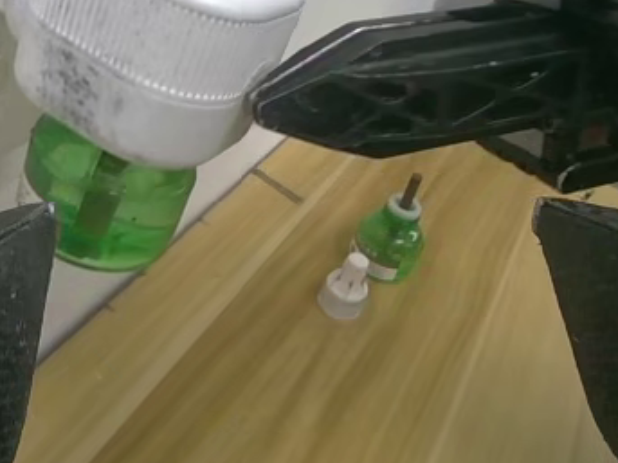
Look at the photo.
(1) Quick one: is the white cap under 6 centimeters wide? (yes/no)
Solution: yes
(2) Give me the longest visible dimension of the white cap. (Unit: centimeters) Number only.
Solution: 4.3
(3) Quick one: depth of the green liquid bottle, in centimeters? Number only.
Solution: 13.7
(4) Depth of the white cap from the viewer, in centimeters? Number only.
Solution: 42.3
